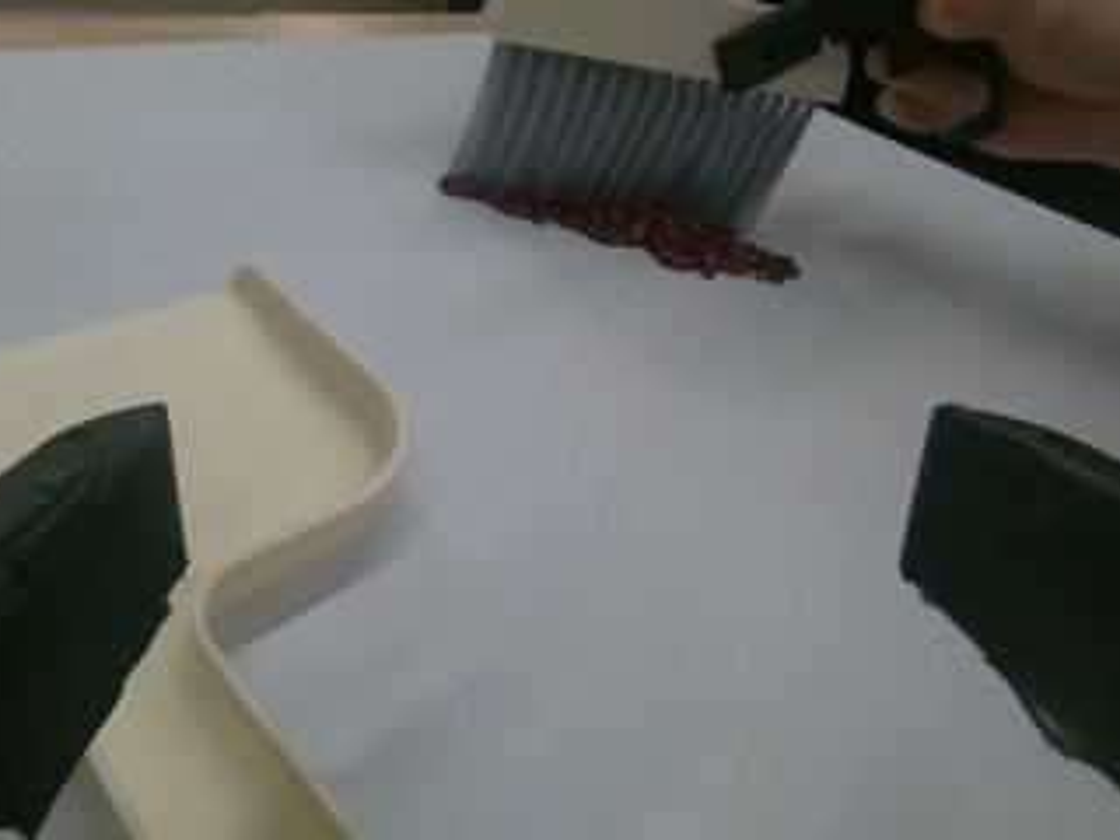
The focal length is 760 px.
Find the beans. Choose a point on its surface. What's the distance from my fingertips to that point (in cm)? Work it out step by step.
Where the fingertips would meet: pixel (530, 433), depth ≈ 11.2 cm
Beans: pixel (631, 222), depth ≈ 34.1 cm
Forward = object depth - fingertip depth = 34.1 - 11.2 = 22.9 cm
Right of the fingertips ≈ 6.6 cm
Down from the fingertips ≈ -9.1 cm
Straight-line distance = √(forward² + right² + down²) = √(22.9² + 6.6² + (-9.1)²) = 25.5 cm
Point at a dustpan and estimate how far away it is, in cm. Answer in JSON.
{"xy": [71, 383], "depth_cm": 20.0}
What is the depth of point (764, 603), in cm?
19.7
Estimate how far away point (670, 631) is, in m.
0.184
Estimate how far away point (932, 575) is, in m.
0.087
